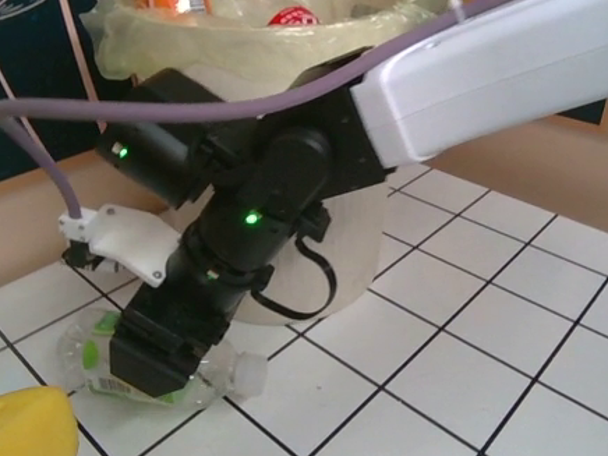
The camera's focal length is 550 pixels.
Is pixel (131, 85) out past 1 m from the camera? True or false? False.
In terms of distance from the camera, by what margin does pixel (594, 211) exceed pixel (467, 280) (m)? 0.135
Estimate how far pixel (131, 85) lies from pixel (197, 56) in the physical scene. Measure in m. 0.308
